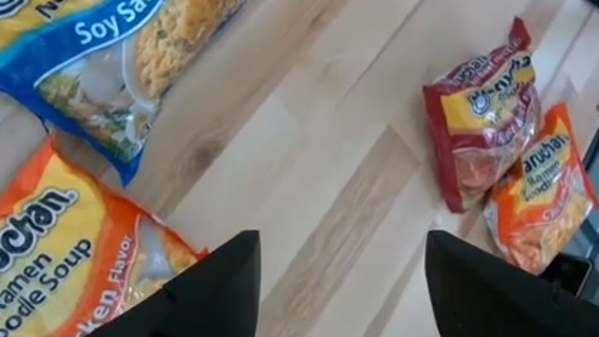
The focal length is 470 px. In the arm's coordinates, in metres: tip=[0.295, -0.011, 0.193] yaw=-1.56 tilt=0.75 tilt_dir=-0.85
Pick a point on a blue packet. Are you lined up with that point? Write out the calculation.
Blue packet: at (83, 9)
Spot straight below the gripper: (147, 239)
Offset right in the picture ≈ -0.039 m
Offset up in the picture ≈ 0.105 m
Picture right, in the arm's axes = (cos(yaw), sin(yaw)) = (cos(-1.56), sin(-1.56)) = (0.011, -1.000)
Picture up, in the arm's axes = (-sin(yaw), cos(yaw)) = (1.000, 0.011)
Move = offset right × picture right + offset up × picture up = -0.039 × (0.011, -1.000) + 0.105 × (1.000, 0.011) = (0.105, 0.040) m
Target = tip + move = (0.295, -0.011) + (0.105, 0.040) = (0.400, 0.029) m
Distance to move = √(0.105² + 0.040²) = 0.112 m
Lined up (within 0.02 m)? 0.112 ≥ 0.02, so no
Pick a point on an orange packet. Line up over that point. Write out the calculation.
Orange packet: at (2, 274)
Spot straight below the gripper: (147, 239)
Offset right in the picture ≈ -0.063 m
Offset up in the picture ≈ -0.013 m
Picture right, in the arm's axes = (cos(yaw), sin(yaw)) = (cos(-1.56), sin(-1.56)) = (0.011, -1.000)
Picture up, in the arm's axes = (-sin(yaw), cos(yaw)) = (1.000, 0.011)
Move = offset right × picture right + offset up × picture up = -0.063 × (0.011, -1.000) + (-0.013) × (1.000, 0.011) = (-0.014, 0.063) m
Target = tip + move = (0.295, -0.011) + (-0.014, 0.063) = (0.281, 0.052) m
Distance to move = √((-0.014)² + 0.063²) = 0.065 m
Lined up before moving (within 0.02 m)? 0.065 ≥ 0.02, so no
